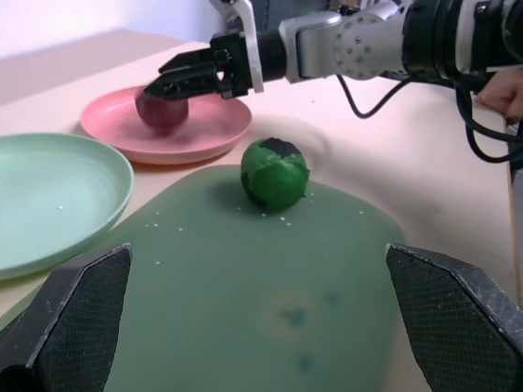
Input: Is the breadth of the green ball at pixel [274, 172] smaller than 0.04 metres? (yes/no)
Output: No.
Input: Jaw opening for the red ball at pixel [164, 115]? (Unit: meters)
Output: Approximately 0.039 metres.
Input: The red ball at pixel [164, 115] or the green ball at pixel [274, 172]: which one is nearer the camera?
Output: The green ball.
